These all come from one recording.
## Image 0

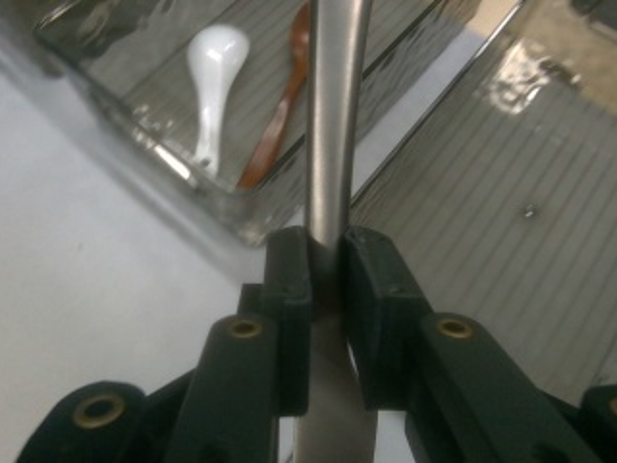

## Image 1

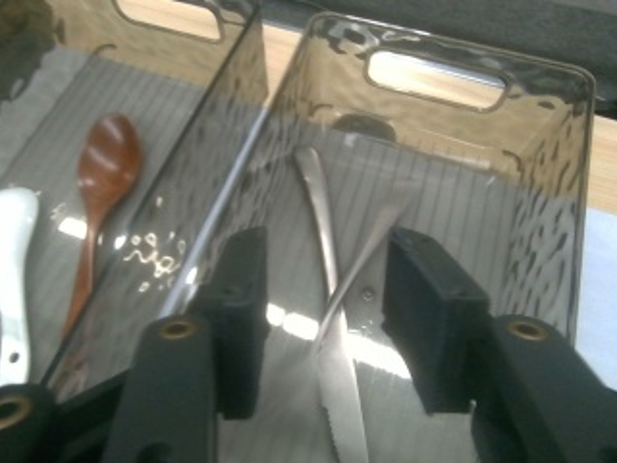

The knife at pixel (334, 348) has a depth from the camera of 23.6 centimetres.
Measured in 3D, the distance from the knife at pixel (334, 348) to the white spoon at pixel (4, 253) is 20.4 centimetres.
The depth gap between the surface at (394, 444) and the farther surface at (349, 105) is 7.7 centimetres.
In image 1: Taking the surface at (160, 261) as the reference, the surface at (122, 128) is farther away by 4.8 centimetres.
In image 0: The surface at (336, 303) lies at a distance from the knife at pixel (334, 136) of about 3.5 centimetres.
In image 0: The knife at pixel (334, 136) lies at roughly 8.6 centimetres from the camera.
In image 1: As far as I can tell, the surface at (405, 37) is 23.8 centimetres from the camera.
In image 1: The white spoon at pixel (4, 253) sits 24.2 centimetres from the camera.
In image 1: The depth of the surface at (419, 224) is 27.0 centimetres.
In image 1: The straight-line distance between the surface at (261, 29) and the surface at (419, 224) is 15.6 centimetres.
